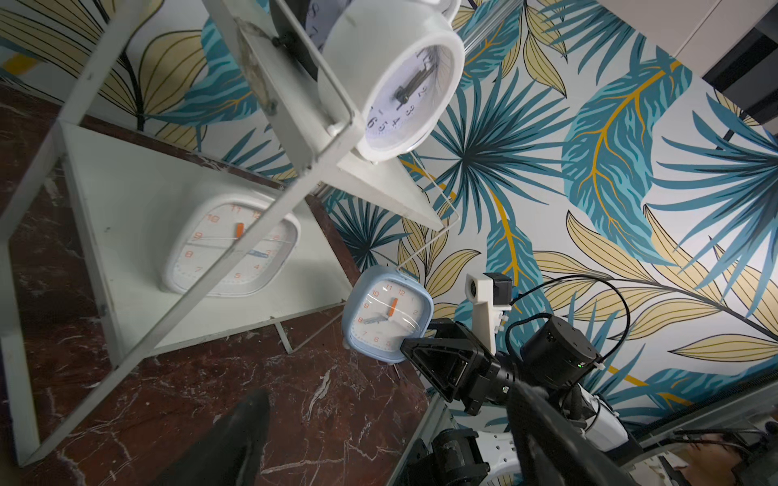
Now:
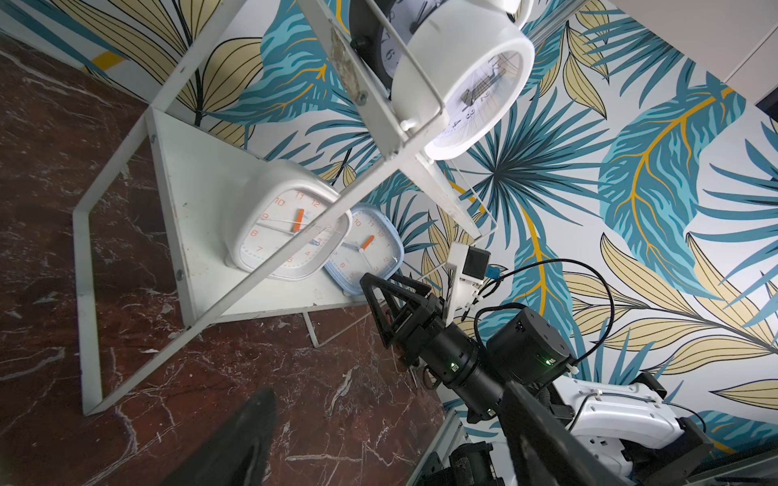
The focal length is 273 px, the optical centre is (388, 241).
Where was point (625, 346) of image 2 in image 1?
[593, 316]
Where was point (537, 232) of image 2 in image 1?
[506, 214]
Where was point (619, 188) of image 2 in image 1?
[581, 165]
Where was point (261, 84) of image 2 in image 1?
[207, 81]
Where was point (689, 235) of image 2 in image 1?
[646, 206]
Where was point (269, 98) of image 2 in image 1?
[219, 96]
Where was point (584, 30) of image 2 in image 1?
[541, 7]
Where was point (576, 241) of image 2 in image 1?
[543, 221]
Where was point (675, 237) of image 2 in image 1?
[633, 210]
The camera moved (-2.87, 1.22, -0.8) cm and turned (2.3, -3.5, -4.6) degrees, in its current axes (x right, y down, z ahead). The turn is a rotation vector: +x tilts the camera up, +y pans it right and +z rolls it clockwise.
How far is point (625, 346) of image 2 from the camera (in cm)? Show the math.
Same point in image 1: (593, 316)
Lens distortion: small
With the camera's turn undone = (593, 316) rotated by (-2.3, 3.5, 4.6) degrees = (616, 350)
Disparity in x = 616 - 625 = -9 px, too small to triangulate
Depth ≈ 63.6 cm
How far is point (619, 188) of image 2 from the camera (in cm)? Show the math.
Same point in image 1: (581, 165)
Lens distortion: small
With the camera's turn undone = (581, 165) rotated by (-2.3, 3.5, 4.6) degrees = (611, 190)
Disparity in x = 611 - 619 = -8 px, too small to triangulate
Depth ≈ 67.4 cm
